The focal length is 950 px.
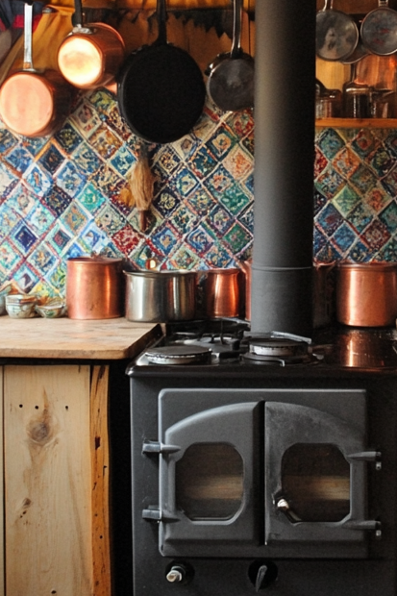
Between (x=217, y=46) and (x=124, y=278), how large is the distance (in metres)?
0.89

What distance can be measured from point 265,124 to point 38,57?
1078mm

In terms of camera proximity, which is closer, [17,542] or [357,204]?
[17,542]

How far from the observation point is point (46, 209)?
138 inches

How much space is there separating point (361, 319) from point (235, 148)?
78 centimetres

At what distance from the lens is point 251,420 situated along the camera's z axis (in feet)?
8.39

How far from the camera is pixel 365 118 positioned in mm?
3150

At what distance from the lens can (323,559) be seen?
2637 millimetres

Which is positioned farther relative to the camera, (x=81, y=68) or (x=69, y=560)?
(x=81, y=68)

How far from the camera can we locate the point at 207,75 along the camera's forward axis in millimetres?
3250

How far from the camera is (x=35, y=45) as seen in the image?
3435 millimetres

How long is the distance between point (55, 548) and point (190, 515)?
1.36 ft

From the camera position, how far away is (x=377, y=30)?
3.14 metres

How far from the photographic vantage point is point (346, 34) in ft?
10.3

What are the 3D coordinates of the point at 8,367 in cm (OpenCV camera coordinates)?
(-53, 19, 275)

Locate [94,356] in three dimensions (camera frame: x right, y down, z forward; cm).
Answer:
(-28, 16, 267)

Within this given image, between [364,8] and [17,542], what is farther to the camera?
[364,8]

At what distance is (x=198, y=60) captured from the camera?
3.40 metres

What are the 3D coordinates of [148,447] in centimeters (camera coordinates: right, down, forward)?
(-13, 40, 262)

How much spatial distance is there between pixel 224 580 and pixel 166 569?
0.16 metres

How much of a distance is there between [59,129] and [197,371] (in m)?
1.28
